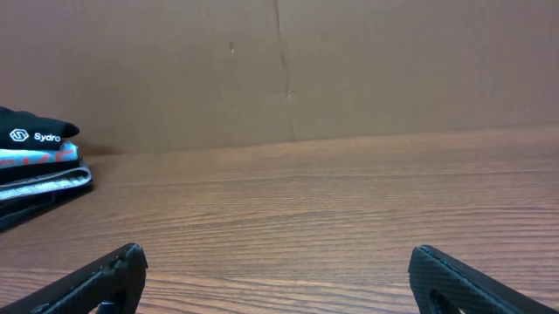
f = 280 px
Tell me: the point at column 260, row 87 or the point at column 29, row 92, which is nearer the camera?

The point at column 260, row 87.

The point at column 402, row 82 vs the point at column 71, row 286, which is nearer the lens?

The point at column 71, row 286.

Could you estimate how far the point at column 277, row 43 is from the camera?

Approx. 55.5 centimeters.

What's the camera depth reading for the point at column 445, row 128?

Approx. 57.9 centimeters.

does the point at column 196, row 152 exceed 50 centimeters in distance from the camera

Yes.

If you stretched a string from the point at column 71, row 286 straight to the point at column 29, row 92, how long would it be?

Approx. 86.9 centimeters.

